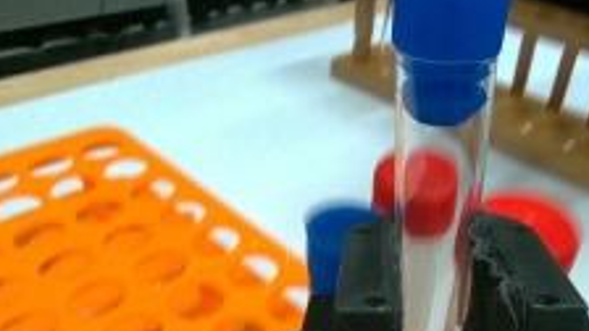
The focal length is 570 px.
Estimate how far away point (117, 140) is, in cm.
26.2
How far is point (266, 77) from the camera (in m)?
0.445
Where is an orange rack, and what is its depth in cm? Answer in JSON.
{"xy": [61, 298], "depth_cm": 18.2}
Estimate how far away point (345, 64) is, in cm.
43.7
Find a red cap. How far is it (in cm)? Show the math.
Pixel: (529, 208)
Edge pixels: (505, 192), (578, 248)
Size in pixels = √((578 − 505)² + (248 − 192)²) = 92 px
True size ≈ 1.5 cm
Depth = focal length × true size ÷ size in pixels = 570 × 1.5 ÷ 92 = 9.3 cm
